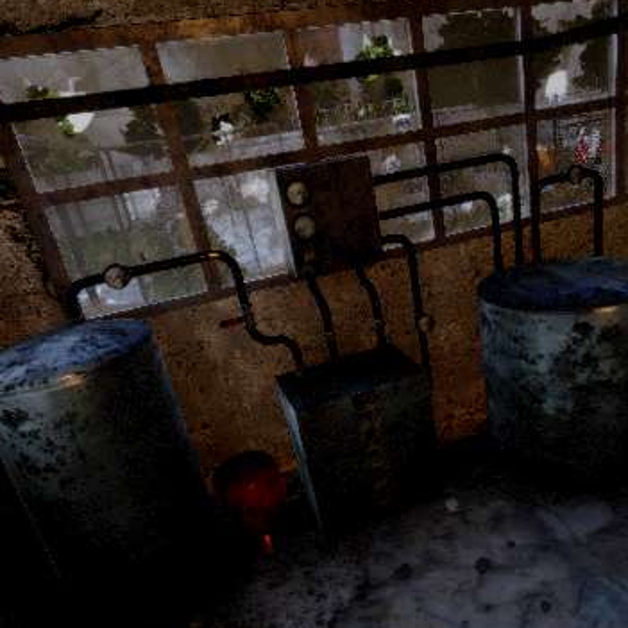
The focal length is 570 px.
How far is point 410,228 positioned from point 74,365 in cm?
1767

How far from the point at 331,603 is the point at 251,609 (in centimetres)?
79

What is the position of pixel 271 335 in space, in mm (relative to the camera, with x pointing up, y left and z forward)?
(-264, 421, 6380)

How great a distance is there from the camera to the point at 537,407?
5.67m

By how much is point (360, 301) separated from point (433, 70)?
3273 centimetres

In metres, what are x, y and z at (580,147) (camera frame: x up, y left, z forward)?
(6.00, -9.75, 20.14)

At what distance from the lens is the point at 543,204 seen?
20.9 metres

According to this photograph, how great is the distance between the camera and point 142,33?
5497mm

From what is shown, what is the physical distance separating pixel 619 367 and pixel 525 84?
3.38 metres

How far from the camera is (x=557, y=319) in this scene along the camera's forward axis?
5.25 metres

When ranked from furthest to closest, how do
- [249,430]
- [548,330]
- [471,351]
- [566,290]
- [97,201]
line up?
[97,201] > [471,351] > [249,430] > [566,290] > [548,330]

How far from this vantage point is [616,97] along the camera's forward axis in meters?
6.75

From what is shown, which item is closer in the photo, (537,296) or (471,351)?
(537,296)

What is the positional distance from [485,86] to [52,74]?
2882 inches

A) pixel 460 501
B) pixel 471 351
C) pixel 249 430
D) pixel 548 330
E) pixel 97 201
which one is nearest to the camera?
pixel 548 330

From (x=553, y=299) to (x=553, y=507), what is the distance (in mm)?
2231

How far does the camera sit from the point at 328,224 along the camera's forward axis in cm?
581

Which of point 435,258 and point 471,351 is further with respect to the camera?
point 471,351

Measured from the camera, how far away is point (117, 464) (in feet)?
15.8

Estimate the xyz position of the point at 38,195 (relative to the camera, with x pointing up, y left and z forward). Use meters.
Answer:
(1.00, 2.36, 5.61)

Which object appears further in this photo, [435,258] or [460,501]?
[435,258]

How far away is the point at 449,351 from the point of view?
699cm

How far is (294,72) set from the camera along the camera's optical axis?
518 centimetres
